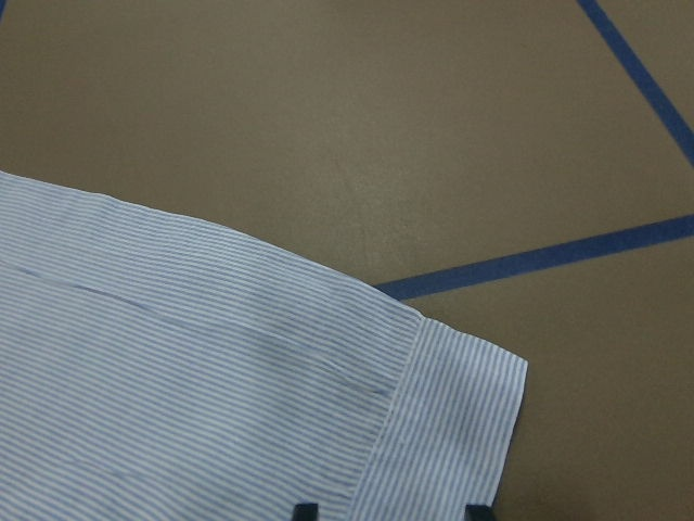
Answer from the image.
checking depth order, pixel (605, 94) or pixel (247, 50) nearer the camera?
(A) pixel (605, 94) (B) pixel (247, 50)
(A)
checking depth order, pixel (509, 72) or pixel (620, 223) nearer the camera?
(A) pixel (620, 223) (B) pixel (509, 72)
(A)
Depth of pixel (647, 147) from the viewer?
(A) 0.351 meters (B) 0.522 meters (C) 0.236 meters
(C)
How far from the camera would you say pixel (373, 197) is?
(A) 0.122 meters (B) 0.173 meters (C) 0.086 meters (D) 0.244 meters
(D)
